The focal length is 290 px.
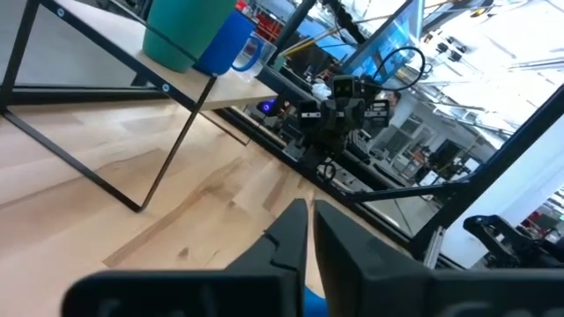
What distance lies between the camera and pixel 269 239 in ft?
0.237

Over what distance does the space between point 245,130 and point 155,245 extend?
0.506 metres

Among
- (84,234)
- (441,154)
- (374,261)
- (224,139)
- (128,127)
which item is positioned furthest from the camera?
(441,154)

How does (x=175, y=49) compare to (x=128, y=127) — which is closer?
(x=175, y=49)

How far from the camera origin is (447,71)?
393.0cm

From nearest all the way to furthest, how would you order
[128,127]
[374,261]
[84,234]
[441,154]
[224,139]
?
[374,261] < [84,234] < [128,127] < [224,139] < [441,154]

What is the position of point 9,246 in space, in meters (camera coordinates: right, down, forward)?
(-0.219, 0.067, 0.225)

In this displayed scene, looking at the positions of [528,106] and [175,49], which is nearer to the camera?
[175,49]

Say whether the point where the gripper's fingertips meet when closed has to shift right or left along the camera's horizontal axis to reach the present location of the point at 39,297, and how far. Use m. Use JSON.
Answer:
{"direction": "left", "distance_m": 0.192}

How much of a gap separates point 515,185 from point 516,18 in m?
2.108

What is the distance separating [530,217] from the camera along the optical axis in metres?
3.445

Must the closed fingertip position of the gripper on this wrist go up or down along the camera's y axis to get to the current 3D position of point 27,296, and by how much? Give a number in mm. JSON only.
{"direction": "down", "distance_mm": 79}

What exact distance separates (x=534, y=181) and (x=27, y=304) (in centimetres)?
429.7

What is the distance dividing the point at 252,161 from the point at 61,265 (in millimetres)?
449

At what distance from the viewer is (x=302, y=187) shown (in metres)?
0.710

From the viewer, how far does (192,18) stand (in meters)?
0.285

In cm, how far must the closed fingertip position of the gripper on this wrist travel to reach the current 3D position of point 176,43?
25.1

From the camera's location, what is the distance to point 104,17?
339 mm

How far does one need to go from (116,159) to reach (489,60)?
15.186ft

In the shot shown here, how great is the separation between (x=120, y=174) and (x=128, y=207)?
0.058 meters

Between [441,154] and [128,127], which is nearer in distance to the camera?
[128,127]

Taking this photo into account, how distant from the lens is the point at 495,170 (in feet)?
2.169

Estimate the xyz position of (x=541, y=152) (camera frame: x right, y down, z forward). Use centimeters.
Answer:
(289.8, -9.8, 318.3)

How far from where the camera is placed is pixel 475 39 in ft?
12.223

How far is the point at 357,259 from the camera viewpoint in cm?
6.2

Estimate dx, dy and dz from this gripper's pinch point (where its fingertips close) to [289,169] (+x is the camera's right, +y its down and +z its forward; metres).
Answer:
(0.003, 0.002, 0.651)

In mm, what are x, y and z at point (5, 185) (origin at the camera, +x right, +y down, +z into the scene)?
(-260, 22, 264)
